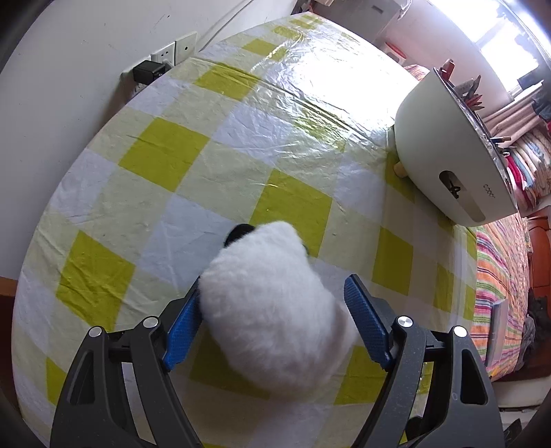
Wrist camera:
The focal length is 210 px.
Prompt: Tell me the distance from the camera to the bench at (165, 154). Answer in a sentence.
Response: It's roughly 13.8 cm from the lens.

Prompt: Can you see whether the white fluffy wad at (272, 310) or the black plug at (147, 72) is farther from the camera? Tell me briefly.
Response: Probably the black plug.

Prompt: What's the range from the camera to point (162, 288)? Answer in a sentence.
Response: It's 11.4 cm away.

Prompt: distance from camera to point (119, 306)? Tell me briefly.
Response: About 10.0 cm from the camera.

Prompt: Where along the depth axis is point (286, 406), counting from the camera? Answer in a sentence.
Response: That's 11.2 cm.

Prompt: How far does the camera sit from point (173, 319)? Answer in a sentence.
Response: It's about 7.5 cm away.

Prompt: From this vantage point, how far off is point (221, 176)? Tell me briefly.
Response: Depth: 14.8 cm.

